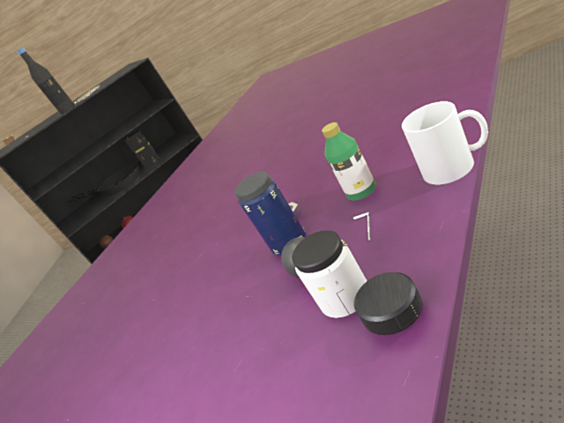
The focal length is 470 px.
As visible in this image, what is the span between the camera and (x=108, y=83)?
7.204 feet

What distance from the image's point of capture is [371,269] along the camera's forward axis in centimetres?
72.4

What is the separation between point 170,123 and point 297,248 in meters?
2.16

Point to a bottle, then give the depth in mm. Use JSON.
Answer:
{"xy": [347, 163], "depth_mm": 853}

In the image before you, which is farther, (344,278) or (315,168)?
(315,168)

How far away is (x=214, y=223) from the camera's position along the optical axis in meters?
1.12

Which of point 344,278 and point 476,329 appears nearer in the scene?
point 344,278

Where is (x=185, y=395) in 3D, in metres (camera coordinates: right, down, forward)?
(-0.144, 0.274, 0.706)

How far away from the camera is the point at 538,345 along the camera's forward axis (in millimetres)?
1401

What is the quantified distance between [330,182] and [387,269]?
1.091 ft

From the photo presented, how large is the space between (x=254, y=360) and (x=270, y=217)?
24.5cm

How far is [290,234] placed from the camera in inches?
33.25

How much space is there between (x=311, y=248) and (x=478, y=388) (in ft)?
3.35

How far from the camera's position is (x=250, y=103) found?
5.834 ft

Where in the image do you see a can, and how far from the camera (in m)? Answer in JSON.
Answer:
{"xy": [388, 303], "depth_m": 0.603}

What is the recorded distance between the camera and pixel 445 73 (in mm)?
1146

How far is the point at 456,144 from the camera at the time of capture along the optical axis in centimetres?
76.7

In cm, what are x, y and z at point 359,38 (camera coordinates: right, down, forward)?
(28.5, -64.1, 175.4)

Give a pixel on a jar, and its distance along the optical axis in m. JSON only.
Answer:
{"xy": [269, 211], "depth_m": 0.814}

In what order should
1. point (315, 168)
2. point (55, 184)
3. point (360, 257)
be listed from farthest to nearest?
point (55, 184)
point (315, 168)
point (360, 257)
